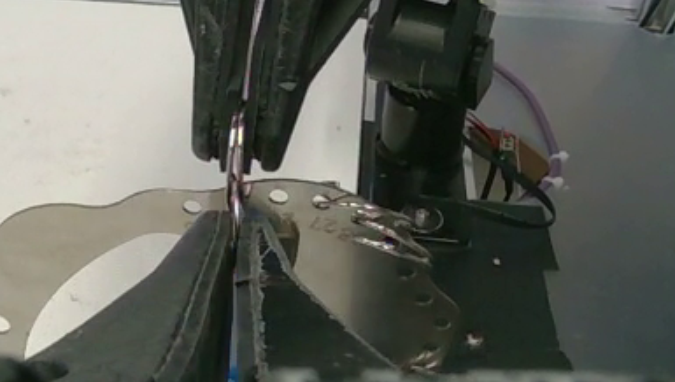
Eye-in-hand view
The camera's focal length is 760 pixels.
Tell me the distance from the viewpoint to the spot at pixel (633, 349).
=> ~48.9 cm
Tell me the distance from the viewpoint to the spot at pixel (349, 137).
=> ~63.6 cm
Tell me the distance from the viewpoint to the spot at pixel (616, 151).
=> ~64.4 cm
Tell me the distance from the viewpoint to the spot at pixel (516, 261).
=> ~53.5 cm
Tell me the distance from the viewpoint to the spot at pixel (76, 39).
=> ~73.1 cm
Tell me the distance from the viewpoint to the spot at pixel (504, 200).
=> ~59.0 cm
